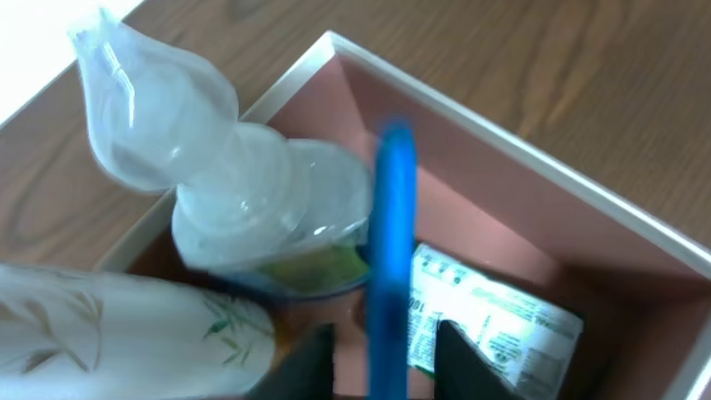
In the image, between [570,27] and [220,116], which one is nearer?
[220,116]

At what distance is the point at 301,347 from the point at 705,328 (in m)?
0.130

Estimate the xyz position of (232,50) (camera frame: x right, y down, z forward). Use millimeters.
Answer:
(-98, -120, 332)

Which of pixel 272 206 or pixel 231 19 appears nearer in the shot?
pixel 272 206

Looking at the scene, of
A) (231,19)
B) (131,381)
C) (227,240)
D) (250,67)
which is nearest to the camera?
(131,381)

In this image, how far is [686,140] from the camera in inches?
8.99

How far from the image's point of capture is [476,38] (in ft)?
0.936

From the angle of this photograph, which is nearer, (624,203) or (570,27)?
(624,203)

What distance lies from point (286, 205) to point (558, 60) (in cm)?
22.3

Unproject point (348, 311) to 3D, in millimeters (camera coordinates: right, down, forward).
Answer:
(-4, 63, 234)

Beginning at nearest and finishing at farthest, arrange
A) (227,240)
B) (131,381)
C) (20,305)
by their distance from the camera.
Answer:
(20,305) < (131,381) < (227,240)

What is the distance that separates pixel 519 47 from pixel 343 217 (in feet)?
0.664

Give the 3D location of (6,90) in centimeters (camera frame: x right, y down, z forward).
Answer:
(-28.1, -8.8, 34.2)

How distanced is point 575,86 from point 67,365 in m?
0.282

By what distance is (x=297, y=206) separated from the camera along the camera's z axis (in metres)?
0.142

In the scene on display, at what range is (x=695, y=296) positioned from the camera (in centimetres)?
14.4

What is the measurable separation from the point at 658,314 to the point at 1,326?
0.218 m

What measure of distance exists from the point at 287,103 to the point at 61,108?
25.7 cm

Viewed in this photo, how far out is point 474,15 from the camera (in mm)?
293

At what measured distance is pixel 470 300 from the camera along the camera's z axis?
196 millimetres

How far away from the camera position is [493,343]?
0.616 ft

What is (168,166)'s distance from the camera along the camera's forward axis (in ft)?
0.340

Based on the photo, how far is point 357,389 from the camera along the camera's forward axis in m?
0.220
